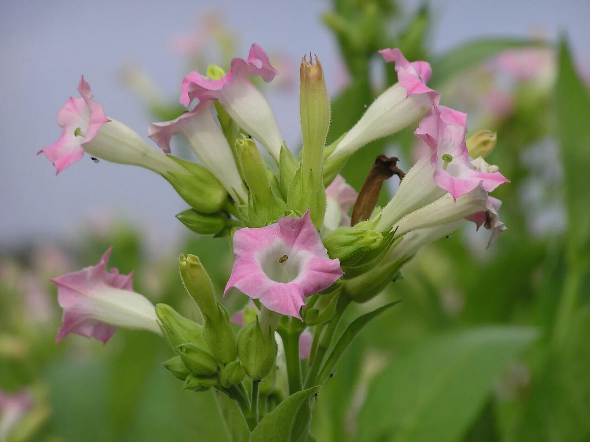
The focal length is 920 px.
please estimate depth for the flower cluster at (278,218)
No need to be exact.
234 millimetres
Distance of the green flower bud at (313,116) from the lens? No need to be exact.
242 millimetres
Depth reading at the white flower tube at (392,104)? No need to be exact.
257 millimetres
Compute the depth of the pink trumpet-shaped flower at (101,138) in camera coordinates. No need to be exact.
259 millimetres
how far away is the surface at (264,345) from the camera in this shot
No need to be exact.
233 millimetres
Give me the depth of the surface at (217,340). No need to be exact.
240 millimetres
